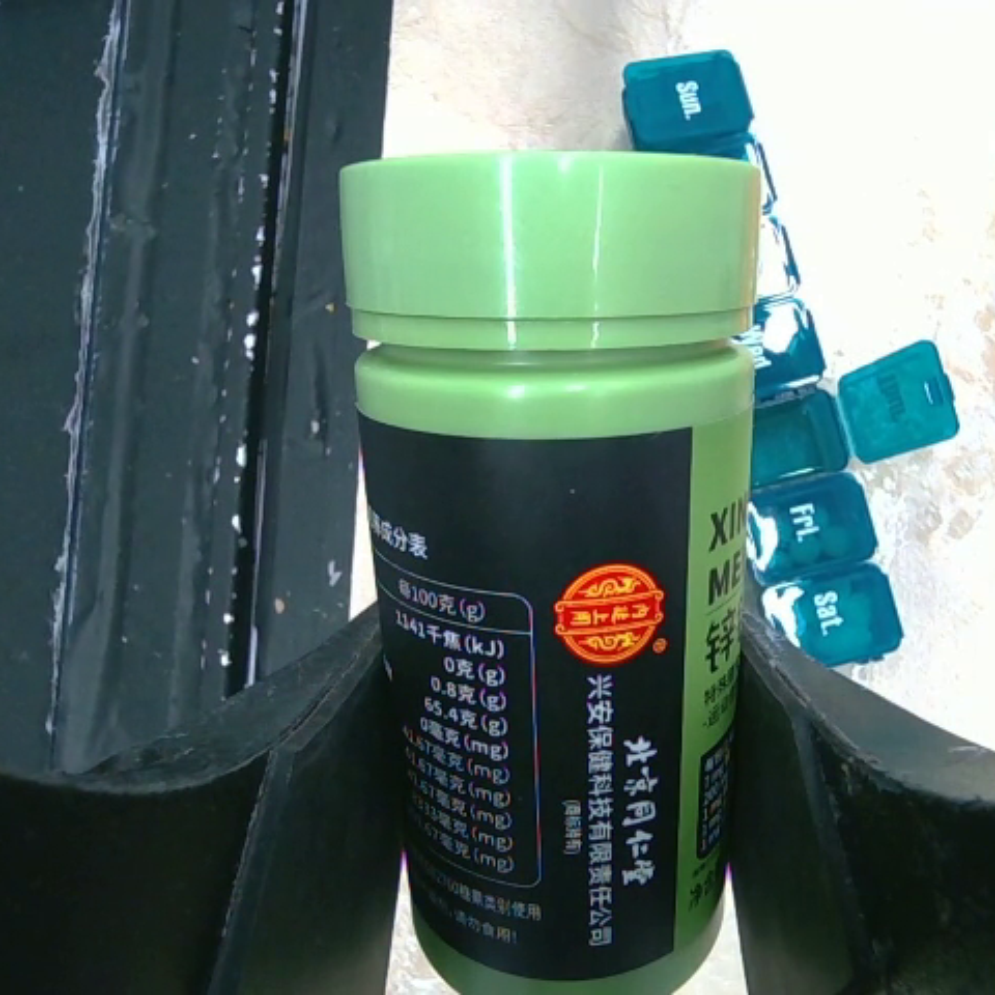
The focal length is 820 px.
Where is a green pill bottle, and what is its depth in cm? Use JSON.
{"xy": [550, 301], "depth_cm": 7.8}
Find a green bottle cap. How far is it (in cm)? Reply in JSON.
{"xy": [550, 249], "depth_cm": 7.6}
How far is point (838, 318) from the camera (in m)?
0.279
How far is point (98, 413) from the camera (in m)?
0.290
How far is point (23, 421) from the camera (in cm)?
29.1
